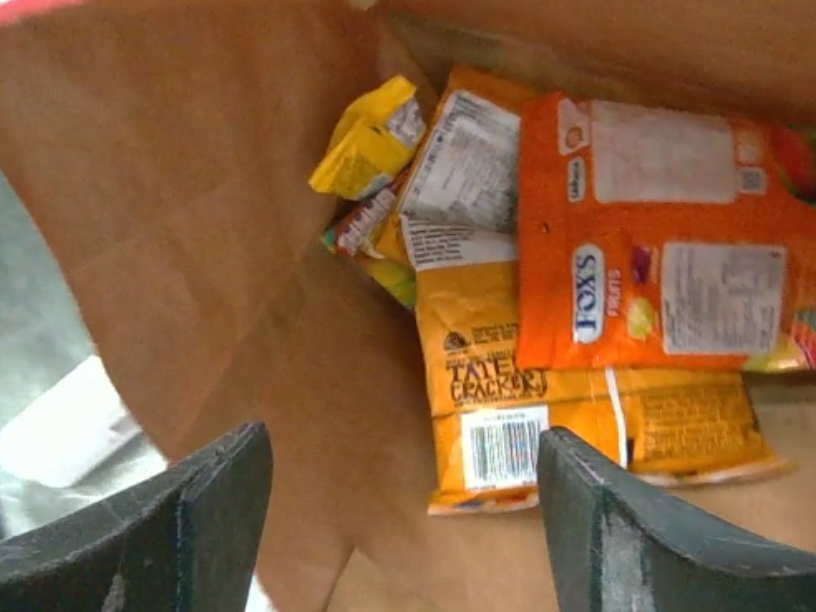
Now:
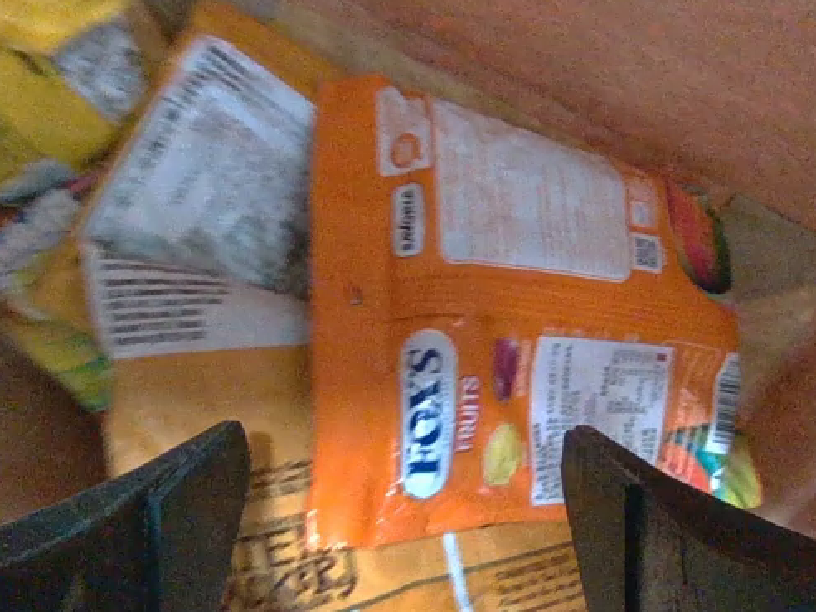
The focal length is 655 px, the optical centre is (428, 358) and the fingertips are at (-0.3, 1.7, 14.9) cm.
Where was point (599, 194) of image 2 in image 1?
[711, 144]
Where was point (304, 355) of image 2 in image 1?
[517, 265]
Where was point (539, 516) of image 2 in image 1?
[674, 362]
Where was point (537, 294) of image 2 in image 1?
[663, 217]
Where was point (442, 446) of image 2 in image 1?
[597, 312]
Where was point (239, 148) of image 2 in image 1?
[477, 151]
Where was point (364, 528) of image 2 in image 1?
[551, 358]
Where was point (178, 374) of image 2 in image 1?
[448, 278]
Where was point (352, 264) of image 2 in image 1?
[542, 210]
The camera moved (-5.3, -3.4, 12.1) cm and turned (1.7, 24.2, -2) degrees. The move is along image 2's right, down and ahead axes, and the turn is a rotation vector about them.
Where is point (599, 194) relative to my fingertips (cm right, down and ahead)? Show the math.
Same point in image 1: (711, 144)
Lens distortion: small
Without the rotation = (711, 144) rotated by (-1.7, -24.2, 2) degrees = (424, 187)
Parallax in x = 424 - 599 = -175 px
Pixels from centre = 424 - 428 = -4 px
Depth = (focal length * move right - pixels from centre * move ahead) / parallax = (655 * (-5.3) - (-4) * 12.1) / (-175) = (-3471.5 - (-48.4)) / (-175) = -3423.1 / (-175) = 19.6 cm
Right of the camera = (x - centre x) * depth / focal length = (599 - 428) * 19.6 / 655 = 5.1 cm
Down from the camera = (y - centre y) * depth / focal length = (194 - 358) * 19.6 / 655 = -4.9 cm
Offset = (right, down, depth) - fingertips = (5.1, -4.9, 19.6) - (-0.3, 1.7, 14.9) = (5.4, -6.6, 4.7) cm
Is that point where the fingertips would close? no
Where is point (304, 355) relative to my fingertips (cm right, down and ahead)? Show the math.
Same point in image 1: (517, 265)
Lens distortion: small
Without the rotation = (517, 265) rotated by (-1.7, -24.2, 2) degrees = (238, 281)
Parallax in y = 281 - 355 = -74 px
Pixels from centre = 281 - 358 = -77 px
Depth = (focal length * move down - pixels from centre * move ahead) / parallax = (655 * (-3.4) - (-77) * 12.1) / (-74) = (-2227 - (-931.7)) / (-74) = -1295.3 / (-74) = 17.5 cm
Right of the camera = (x - centre x) * depth / focal length = (304 - 428) * 17.5 / 655 = -3.3 cm
Down from the camera = (y - centre y) * depth / focal length = (355 - 358) * 17.5 / 655 = -0.1 cm
Offset = (right, down, depth) - fingertips = (-3.3, -0.1, 17.5) - (-0.3, 1.7, 14.9) = (-3.0, -1.8, 2.6) cm
Is that point where the fingertips would close? no
